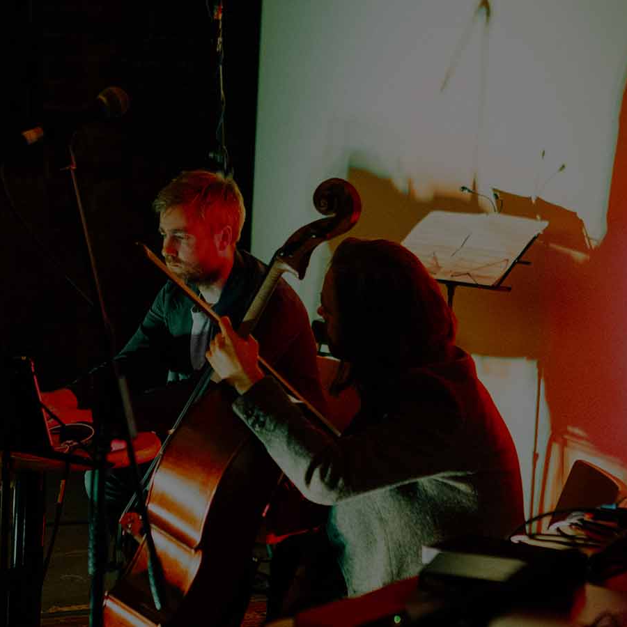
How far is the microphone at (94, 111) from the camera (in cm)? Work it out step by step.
Opposite edges: (19, 133), (130, 97)
Real size across the view: about 21.1 cm
Apparent size = sqrt((130 - 19)^2 + (133 - 97)^2) = 117 px
Focal length: about 1070 px
Distance from the camera = focal length * real size / apparent size = 1070 * 21.1 / 117 = 193.0 cm
